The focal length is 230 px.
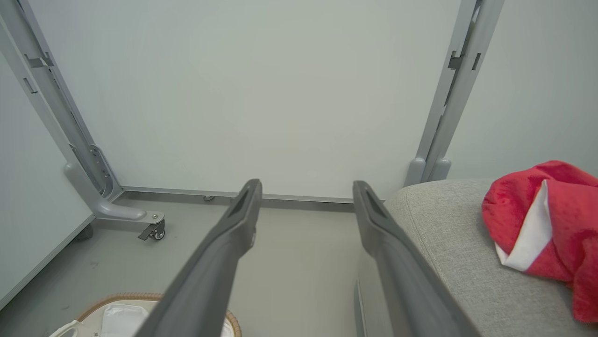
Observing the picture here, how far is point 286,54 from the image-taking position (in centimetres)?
50.5

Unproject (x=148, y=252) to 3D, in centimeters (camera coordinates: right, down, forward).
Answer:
(-43.0, 24.2, 64.5)

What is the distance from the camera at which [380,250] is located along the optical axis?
77 mm

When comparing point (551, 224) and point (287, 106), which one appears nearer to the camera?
point (551, 224)

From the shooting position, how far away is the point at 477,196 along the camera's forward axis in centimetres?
31.5

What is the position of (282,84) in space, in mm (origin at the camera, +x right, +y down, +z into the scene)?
(-39, -198, 542)

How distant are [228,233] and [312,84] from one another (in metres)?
0.510

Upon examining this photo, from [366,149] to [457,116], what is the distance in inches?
8.91

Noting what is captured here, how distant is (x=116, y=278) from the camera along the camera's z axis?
0.581 metres

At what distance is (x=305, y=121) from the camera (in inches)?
23.17

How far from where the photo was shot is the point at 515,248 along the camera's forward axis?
21.5cm

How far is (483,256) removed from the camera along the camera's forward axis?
237 mm

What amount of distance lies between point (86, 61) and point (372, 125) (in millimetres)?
732

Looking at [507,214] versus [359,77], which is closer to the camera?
[507,214]

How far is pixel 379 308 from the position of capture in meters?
0.313

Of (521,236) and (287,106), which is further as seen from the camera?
(287,106)

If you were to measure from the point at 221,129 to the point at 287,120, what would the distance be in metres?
0.183

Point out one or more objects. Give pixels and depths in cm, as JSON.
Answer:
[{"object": "vertical grey post", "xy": [444, 117], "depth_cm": 55.7}]
